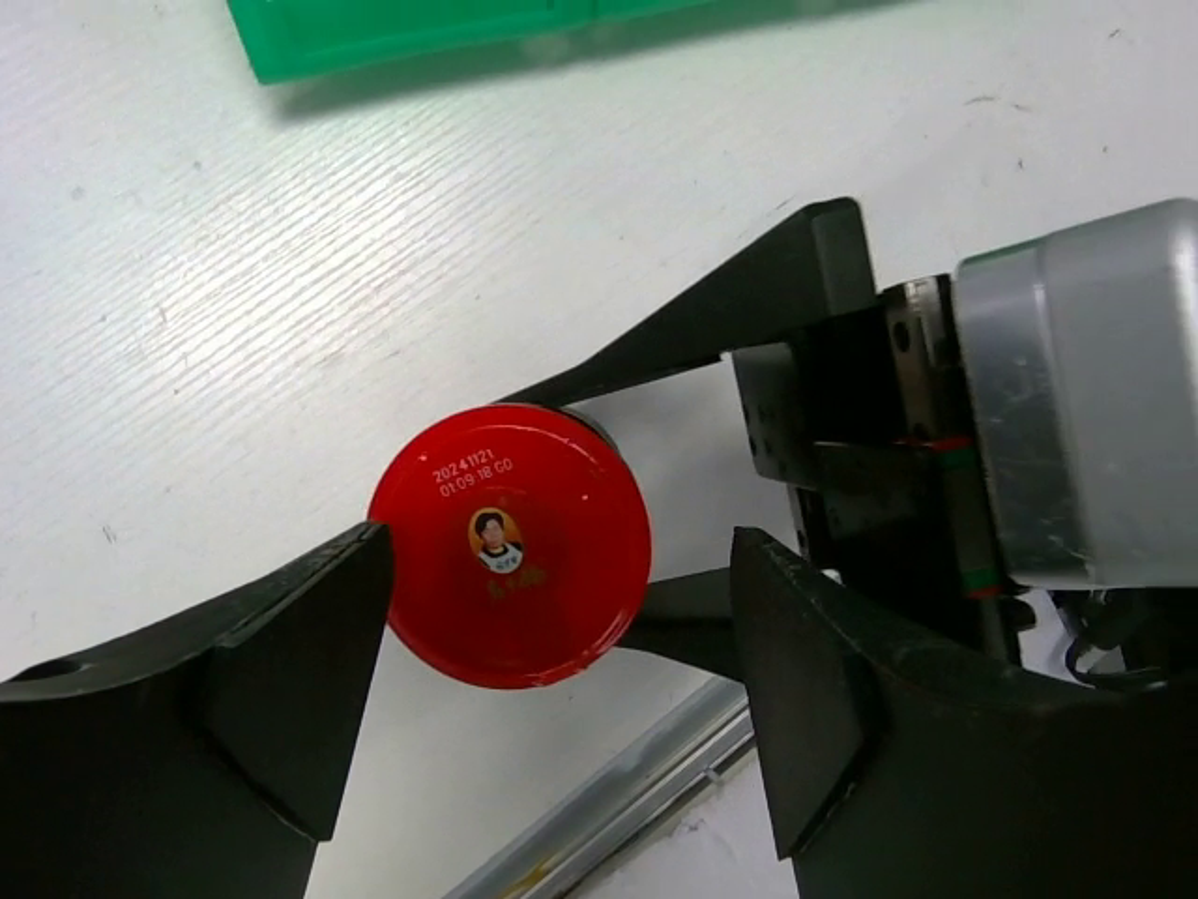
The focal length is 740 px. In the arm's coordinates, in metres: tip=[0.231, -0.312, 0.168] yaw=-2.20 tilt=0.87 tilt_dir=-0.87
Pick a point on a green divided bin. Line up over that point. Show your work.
Green divided bin: at (296, 38)
Spot straight below the gripper: (541, 527)
Offset right in the picture ≈ -0.060 m
Offset up in the picture ≈ 0.145 m
Picture right, in the arm's axes = (cos(yaw), sin(yaw)) = (cos(-2.20), sin(-2.20)) = (-0.589, -0.808)
Picture up, in the arm's axes = (-sin(yaw), cos(yaw)) = (0.808, -0.589)
Move = offset right × picture right + offset up × picture up = -0.060 × (-0.589, -0.808) + 0.145 × (0.808, -0.589) = (0.152, -0.037) m
Goal = tip + move = (0.231, -0.312) + (0.152, -0.037) = (0.383, -0.349) m
Length of the move = √(0.152² + (-0.037)²) = 0.156 m
Lined up to begin with (within 0.02 m)? 0.156 ≥ 0.02, so no
